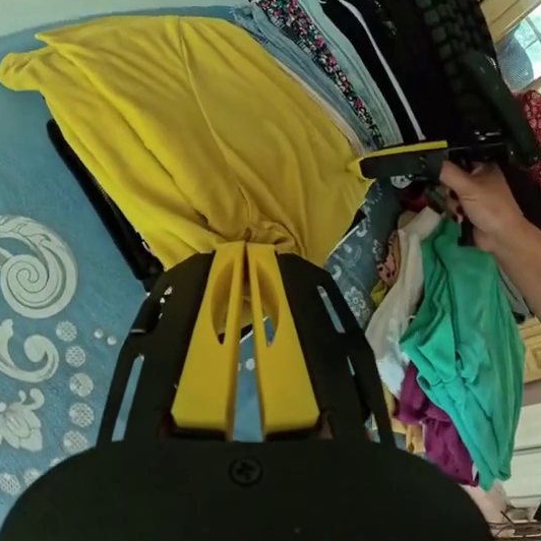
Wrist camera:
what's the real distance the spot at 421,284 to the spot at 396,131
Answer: About 27.5 cm apart.
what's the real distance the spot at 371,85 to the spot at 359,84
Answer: About 2.2 cm apart.
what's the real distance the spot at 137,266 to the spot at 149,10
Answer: About 46.9 cm apart.
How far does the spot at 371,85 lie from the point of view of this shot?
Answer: The camera is 42.5 cm from the spot at 371,85.
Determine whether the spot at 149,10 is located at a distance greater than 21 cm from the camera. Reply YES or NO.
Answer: YES
